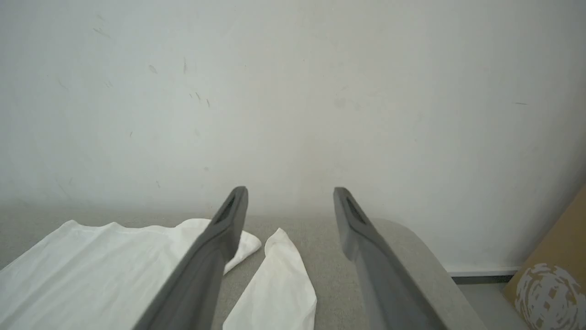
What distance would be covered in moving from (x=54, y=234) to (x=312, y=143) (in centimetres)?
48.3

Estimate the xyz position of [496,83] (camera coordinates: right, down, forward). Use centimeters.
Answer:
(40.1, -15.7, 42.3)

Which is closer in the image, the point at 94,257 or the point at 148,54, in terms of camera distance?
the point at 94,257

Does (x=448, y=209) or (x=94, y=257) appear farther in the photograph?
(x=448, y=209)

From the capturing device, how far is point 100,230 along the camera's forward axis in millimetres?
366

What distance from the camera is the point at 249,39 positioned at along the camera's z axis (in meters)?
0.393

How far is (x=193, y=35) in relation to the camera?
390mm

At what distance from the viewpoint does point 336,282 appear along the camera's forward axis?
31.0 cm

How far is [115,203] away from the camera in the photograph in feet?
1.884

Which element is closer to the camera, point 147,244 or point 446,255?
point 147,244

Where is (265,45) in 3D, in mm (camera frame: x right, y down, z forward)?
(-45, -211, 397)

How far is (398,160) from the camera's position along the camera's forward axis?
507mm

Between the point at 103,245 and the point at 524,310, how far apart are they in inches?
40.00

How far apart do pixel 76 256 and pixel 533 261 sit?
3.356ft

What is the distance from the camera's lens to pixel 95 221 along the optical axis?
40.6cm

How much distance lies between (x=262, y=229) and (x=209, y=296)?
0.341 metres

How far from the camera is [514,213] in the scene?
0.582 meters

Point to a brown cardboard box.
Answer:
(549, 275)
